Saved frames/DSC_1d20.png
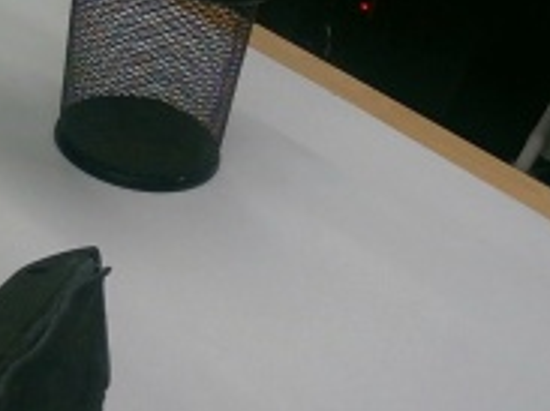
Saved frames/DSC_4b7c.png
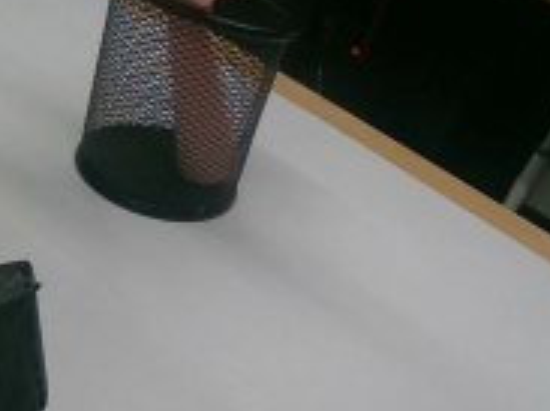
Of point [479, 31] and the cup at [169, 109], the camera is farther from point [479, 31].
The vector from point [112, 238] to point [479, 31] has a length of 61 in.
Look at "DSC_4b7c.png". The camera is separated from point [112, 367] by 9 in.
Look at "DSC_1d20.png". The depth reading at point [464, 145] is 20 in.
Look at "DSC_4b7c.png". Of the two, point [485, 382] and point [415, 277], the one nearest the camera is point [485, 382].
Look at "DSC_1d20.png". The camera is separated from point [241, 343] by 10 in.
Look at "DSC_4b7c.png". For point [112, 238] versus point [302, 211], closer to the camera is point [112, 238].
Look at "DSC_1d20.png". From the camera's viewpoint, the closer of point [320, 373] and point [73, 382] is point [73, 382].
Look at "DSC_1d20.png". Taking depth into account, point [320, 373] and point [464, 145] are 13 in apart.
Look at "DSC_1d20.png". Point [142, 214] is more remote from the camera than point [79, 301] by 8 in.
